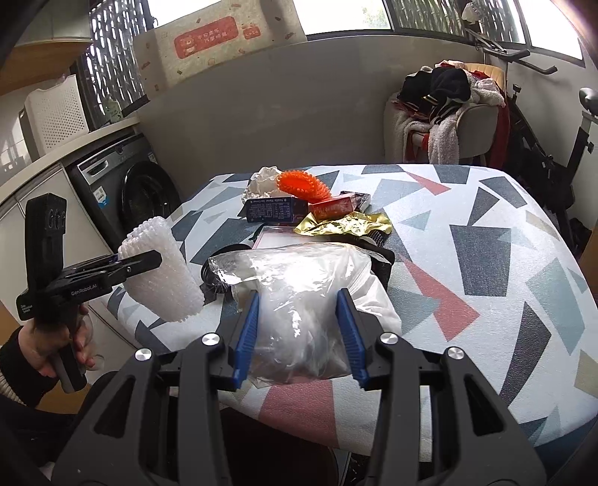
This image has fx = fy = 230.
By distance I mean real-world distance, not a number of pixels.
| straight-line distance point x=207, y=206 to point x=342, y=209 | 431 mm. |
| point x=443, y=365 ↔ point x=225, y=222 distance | 495 mm. |
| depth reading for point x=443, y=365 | 61 mm. |
